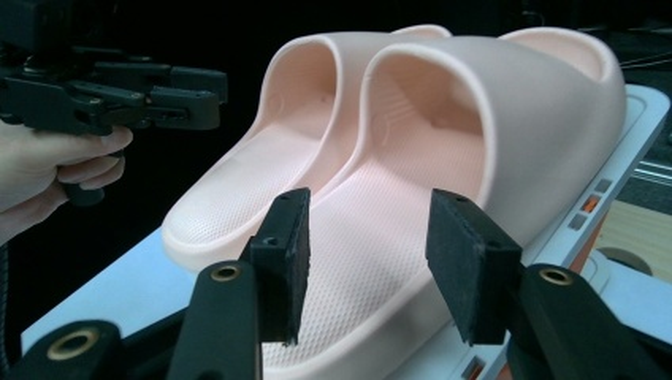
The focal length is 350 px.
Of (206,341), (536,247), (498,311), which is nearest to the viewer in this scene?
(206,341)

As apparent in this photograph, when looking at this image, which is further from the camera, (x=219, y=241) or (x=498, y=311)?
(x=219, y=241)

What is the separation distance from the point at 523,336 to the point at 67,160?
0.859 ft

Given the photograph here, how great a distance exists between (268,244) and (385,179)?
0.116 m

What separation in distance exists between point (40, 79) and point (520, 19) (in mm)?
1713

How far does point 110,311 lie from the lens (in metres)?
0.471

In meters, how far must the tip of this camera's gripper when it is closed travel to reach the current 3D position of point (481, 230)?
0.044

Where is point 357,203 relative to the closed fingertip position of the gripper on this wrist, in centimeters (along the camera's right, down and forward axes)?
(0.2, 0.0, 5.9)

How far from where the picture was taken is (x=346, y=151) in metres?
0.210

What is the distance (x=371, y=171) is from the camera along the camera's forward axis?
7.31 inches

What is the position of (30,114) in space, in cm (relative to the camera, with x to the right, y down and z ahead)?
(-17.5, -4.3, 19.6)

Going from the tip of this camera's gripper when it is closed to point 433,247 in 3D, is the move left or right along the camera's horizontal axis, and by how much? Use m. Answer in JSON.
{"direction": "right", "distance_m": 0.018}

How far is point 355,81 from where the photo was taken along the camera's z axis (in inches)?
7.94

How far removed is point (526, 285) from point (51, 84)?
0.806 ft

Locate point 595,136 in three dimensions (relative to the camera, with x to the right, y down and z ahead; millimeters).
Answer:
(124, -25, 163)

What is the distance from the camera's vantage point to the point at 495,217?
13.2cm

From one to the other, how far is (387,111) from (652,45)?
2028 mm

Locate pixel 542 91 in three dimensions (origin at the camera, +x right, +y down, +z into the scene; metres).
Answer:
(0.089, -0.042, 0.146)

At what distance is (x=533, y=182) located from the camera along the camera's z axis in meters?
0.141

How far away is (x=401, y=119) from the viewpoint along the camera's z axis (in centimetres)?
20.1

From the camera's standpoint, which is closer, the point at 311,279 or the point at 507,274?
the point at 507,274

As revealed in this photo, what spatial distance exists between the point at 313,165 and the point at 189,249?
0.272ft

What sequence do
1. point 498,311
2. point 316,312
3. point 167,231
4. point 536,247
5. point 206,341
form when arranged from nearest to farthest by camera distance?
point 206,341 → point 498,311 → point 316,312 → point 536,247 → point 167,231

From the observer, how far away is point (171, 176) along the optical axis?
1027 mm

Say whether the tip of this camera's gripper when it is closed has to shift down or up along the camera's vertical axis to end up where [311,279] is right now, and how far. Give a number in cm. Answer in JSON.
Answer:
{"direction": "down", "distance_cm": 3.0}

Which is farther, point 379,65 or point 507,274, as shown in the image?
point 379,65

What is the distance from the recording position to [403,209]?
160 mm
